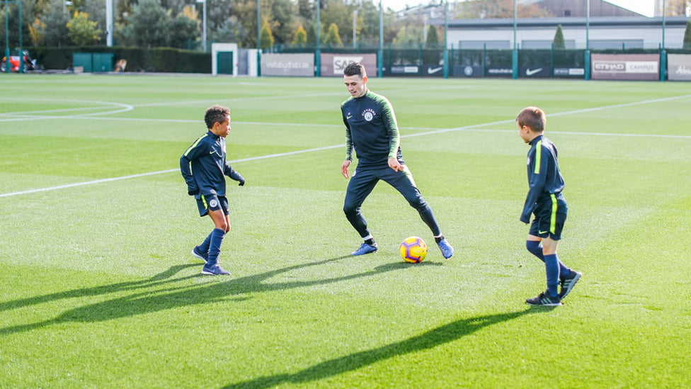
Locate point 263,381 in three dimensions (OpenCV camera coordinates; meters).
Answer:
(-0.44, 0.99, 4.43)

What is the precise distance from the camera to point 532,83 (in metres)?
49.1

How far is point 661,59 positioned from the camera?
5319 centimetres

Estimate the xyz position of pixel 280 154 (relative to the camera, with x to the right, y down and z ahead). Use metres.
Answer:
(-1.14, -0.70, 14.52)

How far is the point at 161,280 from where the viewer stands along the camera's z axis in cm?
651

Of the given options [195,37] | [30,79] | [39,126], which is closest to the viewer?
[39,126]

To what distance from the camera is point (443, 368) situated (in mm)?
4605

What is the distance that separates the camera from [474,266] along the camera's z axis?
22.6ft

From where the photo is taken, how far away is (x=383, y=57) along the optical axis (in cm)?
6291

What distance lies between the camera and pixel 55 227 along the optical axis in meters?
8.45

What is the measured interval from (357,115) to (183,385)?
11.6 feet

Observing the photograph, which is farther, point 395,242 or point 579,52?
point 579,52

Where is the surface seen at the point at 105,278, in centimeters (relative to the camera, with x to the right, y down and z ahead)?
(-189, 66, 654)

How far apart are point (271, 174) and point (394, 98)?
66.1ft

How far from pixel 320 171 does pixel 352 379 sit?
8112 millimetres

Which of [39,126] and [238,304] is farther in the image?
[39,126]

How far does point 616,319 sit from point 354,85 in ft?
9.79

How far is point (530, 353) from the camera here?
4816 mm

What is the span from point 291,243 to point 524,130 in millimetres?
2866

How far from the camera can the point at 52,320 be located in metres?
5.46

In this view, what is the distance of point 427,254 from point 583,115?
57.1 ft

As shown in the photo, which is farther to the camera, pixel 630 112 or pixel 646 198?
pixel 630 112

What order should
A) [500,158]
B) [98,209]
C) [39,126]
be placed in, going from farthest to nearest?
[39,126] > [500,158] > [98,209]
